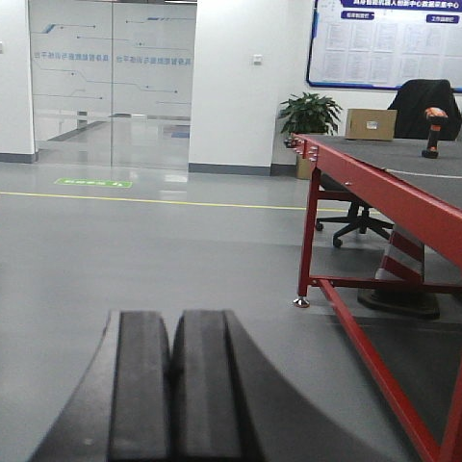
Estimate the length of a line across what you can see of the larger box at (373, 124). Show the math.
Real size ≈ 23.3 cm
Endpoints: (347, 123), (394, 125)
Size in the image = sqrt((394 - 347)^2 + (125 - 123)^2) = 47 px
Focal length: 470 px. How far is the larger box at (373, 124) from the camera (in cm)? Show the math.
Distance from the camera = focal length * real size / size in the image = 470 * 23.3 / 47 = 233.0 cm
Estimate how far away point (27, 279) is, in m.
2.44
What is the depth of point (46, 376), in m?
1.67
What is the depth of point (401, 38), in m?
5.22
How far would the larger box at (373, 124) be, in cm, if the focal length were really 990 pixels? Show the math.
Distance from the camera = focal length * real size / size in the image = 990 * 23.3 / 47 = 490.8 cm
